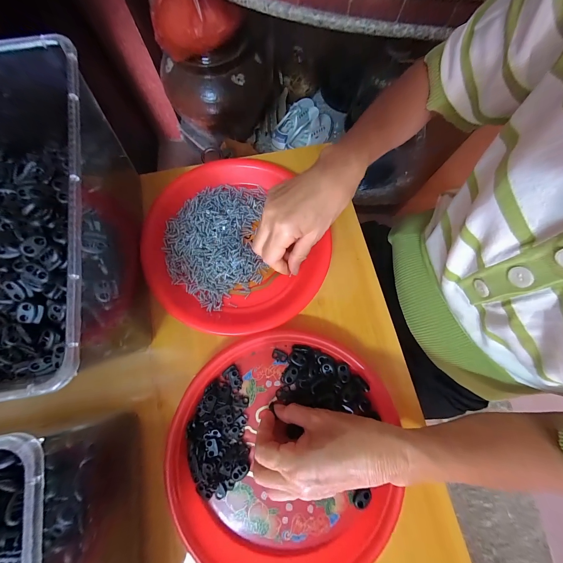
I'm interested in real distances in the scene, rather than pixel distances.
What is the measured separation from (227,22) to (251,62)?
0.128 metres

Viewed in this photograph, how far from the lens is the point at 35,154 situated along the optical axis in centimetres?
27.4

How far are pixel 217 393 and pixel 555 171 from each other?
1.141ft

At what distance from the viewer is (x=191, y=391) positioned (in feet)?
0.851

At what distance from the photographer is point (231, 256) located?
0.991 feet

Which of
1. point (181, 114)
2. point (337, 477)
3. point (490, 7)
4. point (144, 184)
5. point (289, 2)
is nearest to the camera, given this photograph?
point (337, 477)

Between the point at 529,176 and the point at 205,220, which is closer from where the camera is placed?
the point at 529,176

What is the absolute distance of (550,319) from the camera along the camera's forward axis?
189 millimetres

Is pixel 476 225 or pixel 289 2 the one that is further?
pixel 289 2

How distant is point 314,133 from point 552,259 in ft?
2.642

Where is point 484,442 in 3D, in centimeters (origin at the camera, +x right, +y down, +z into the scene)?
(18.9, 15.0, 22.3)

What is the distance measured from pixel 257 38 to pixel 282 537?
96.5 cm

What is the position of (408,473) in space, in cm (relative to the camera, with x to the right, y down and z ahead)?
(10.3, 15.6, 19.6)

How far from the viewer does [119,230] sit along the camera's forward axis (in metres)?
0.302

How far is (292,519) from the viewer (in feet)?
0.832

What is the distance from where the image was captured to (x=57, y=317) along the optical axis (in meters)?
0.221

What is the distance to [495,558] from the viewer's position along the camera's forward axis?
2.172 ft

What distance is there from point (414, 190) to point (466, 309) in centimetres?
65.6

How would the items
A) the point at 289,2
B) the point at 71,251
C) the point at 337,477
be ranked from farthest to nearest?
the point at 289,2, the point at 337,477, the point at 71,251

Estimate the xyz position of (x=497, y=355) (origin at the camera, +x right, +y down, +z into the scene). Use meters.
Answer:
(0.236, 0.081, 0.262)

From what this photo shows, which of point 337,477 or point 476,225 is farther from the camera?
point 476,225

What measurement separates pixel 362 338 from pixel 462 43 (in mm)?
317

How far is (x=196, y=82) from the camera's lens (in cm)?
61.6
